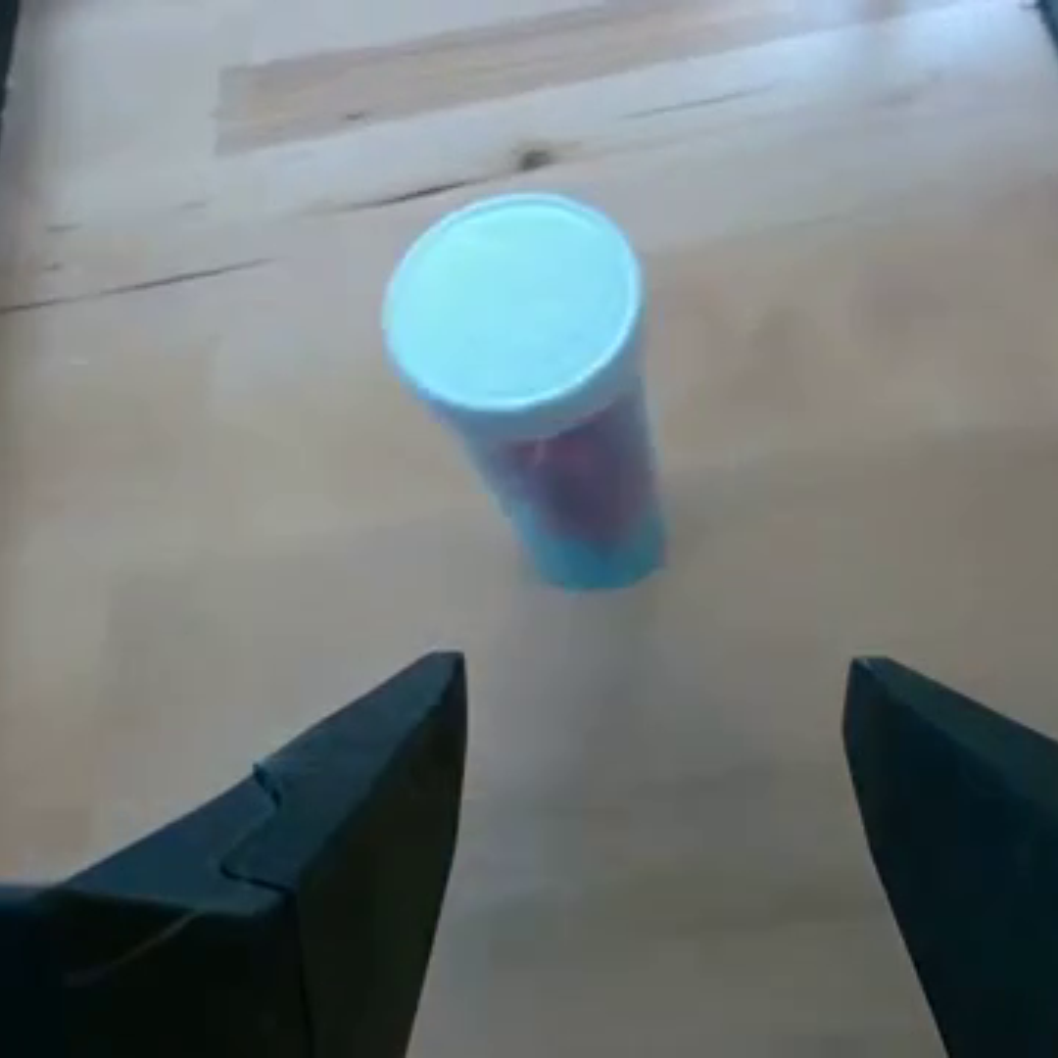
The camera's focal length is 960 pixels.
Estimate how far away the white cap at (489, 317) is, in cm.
9.4
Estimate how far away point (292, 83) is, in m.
0.194
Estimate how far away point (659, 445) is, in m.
0.153
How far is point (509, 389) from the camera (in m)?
0.087
